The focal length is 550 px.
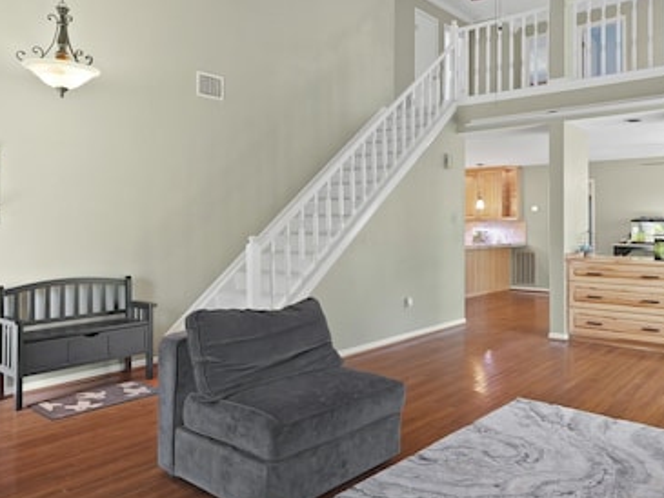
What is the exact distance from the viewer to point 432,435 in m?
3.51

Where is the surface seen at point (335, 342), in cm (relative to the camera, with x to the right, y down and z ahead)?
(7, 90, 555)

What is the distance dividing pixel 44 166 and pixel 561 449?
168 inches

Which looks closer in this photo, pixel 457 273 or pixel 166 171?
pixel 166 171

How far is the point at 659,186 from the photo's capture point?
8.68 metres

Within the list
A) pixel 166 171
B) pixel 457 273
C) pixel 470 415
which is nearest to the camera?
pixel 470 415

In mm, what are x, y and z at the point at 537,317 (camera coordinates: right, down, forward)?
(2849, 943, 7394)

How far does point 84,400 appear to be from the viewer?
4446mm

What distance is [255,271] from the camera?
4.70 m

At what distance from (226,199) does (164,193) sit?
61 centimetres

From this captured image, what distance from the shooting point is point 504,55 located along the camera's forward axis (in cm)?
864

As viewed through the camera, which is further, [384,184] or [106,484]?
[384,184]

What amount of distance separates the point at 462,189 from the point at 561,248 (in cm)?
161

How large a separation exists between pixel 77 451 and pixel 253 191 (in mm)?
2974

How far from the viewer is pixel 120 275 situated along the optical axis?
5.11 m

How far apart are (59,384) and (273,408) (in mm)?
2867

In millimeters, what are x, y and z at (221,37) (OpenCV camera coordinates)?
(-1060, -2088, 5530)

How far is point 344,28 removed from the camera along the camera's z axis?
6.46 m

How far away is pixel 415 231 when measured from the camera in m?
6.35

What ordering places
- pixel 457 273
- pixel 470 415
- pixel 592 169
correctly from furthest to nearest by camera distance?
pixel 592 169 > pixel 457 273 > pixel 470 415

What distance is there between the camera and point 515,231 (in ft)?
33.5

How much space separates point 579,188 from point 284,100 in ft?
11.4

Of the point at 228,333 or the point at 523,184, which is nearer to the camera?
the point at 228,333
